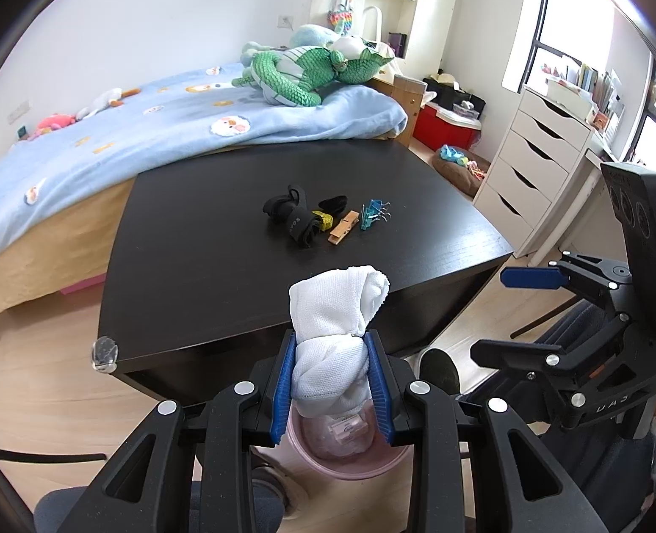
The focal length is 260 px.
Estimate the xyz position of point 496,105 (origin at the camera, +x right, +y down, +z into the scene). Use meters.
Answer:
(1.111, -1.087, 1.220)

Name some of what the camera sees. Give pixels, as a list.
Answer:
- pink trash bin (350,467)

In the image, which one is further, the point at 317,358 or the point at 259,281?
the point at 259,281

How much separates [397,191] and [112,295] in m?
0.44

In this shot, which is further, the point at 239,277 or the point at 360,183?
the point at 360,183

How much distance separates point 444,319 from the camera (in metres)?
0.53

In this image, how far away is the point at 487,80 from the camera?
1173 millimetres

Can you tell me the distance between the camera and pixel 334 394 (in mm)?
92

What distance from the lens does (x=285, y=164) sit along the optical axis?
0.43m

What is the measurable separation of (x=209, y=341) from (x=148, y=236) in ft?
0.62

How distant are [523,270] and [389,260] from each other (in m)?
0.16

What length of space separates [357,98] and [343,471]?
78.0cm

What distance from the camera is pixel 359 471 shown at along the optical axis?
11.68 inches

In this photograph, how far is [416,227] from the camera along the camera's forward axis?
13.87 inches

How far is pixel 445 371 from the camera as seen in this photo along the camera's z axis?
21.39 inches

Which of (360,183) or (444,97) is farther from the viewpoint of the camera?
(444,97)

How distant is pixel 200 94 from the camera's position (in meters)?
0.74

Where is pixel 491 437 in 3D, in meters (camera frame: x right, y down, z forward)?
(0.046, 0.048, 0.051)
